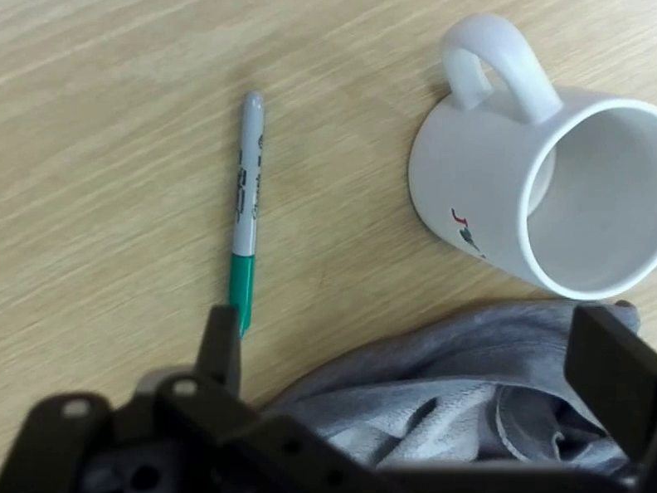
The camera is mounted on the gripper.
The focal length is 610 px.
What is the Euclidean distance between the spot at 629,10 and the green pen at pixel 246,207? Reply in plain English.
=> ~248 millimetres
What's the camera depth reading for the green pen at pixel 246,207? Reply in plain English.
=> Its depth is about 317 millimetres.
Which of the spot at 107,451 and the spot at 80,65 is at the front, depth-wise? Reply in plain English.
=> the spot at 107,451
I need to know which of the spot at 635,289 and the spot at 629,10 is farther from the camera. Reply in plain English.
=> The spot at 635,289 is farther.
